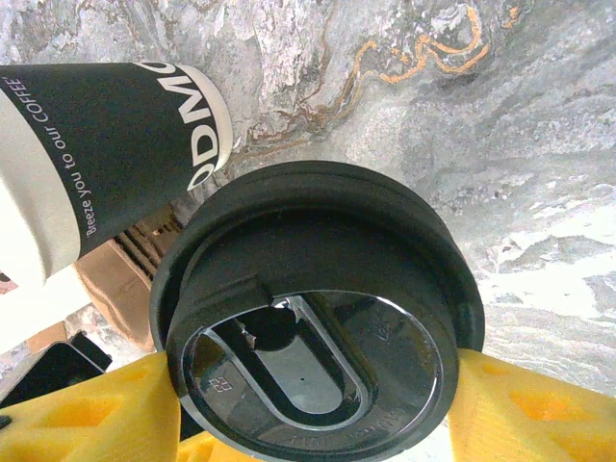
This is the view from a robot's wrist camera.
In terms of depth, which comes first from the camera: point (579, 168) or point (433, 299)?
(A) point (579, 168)
(B) point (433, 299)
B
The round black lid seen at (318, 290) — depth?
(A) 7.2 cm
(B) 12.0 cm
(C) 33.2 cm
(D) 20.0 cm
A
Depth estimate for point (282, 70), please.
(A) 8.2 cm
(B) 16.7 cm
(C) 11.7 cm
(D) 23.9 cm
B
Judging from the image, how far is point (282, 70) from the round black lid seen at (318, 290)?
(A) 12.7 cm
(B) 26.6 cm
A
If I'm looking through this camera, how far away is point (449, 43)?
(A) 5.9 cm
(B) 12.5 cm
(C) 26.3 cm
(D) 2.8 cm
B
